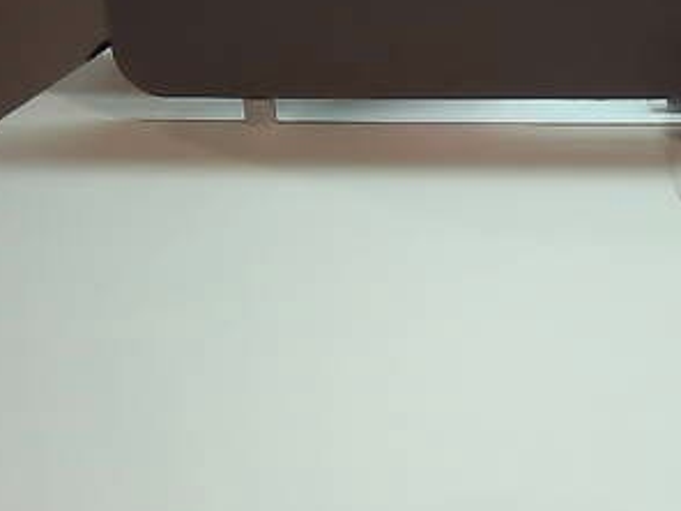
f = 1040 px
Say the depth of point [3, 256]. Use m. Round it.
=> 0.62
I'd like the distance from the camera to point [502, 14]. Use m. Round it.
=> 0.73
How far does the camera sit from point [456, 139] in m? Round it.
=> 0.76
Say the depth of point [532, 182]. Use m. Round it.
=> 0.67
Estimate how far from the lens point [327, 60] is. Use m. Round it.
=> 0.77
Less than 1.7 m from the camera: is that where point [277, 56] is? Return a boolean.
=> True
